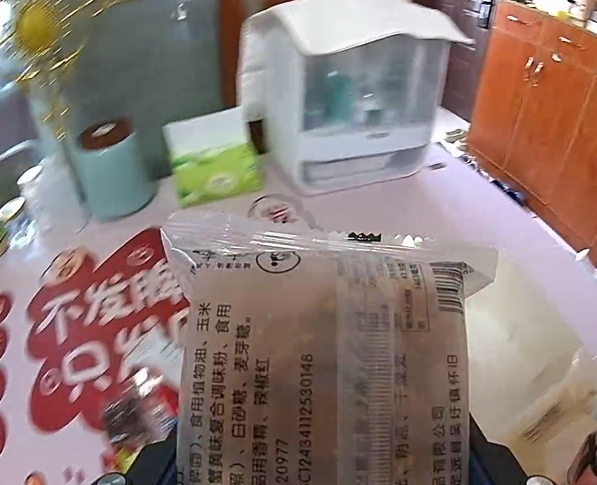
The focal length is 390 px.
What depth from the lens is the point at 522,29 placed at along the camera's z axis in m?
1.565

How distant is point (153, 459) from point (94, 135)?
0.560 m

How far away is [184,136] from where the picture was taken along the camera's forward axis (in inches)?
22.88

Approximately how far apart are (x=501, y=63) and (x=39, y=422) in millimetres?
2328

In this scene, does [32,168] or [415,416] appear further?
[32,168]

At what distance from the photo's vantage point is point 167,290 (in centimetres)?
46.4

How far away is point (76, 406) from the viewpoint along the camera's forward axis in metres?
0.339

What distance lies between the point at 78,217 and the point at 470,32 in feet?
9.570

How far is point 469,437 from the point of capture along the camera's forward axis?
81 millimetres

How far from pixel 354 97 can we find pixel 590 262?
5.339ft

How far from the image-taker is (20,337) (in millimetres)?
403

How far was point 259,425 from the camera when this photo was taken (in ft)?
0.254

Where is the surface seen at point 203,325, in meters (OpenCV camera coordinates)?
(-0.023, 0.019, 0.089)

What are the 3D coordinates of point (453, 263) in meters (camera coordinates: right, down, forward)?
(0.042, 0.005, 0.100)

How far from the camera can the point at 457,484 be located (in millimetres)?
74

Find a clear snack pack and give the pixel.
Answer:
(323, 358)

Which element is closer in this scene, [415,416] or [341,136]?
[415,416]

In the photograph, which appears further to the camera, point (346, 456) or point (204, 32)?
point (204, 32)
